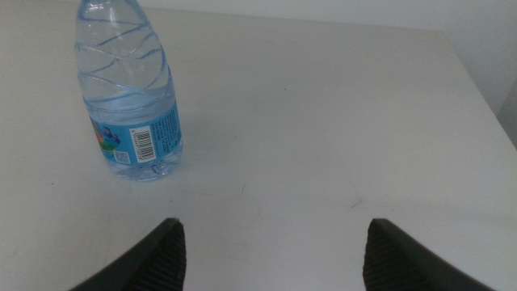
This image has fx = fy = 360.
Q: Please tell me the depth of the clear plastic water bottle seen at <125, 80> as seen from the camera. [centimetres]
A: 24.0
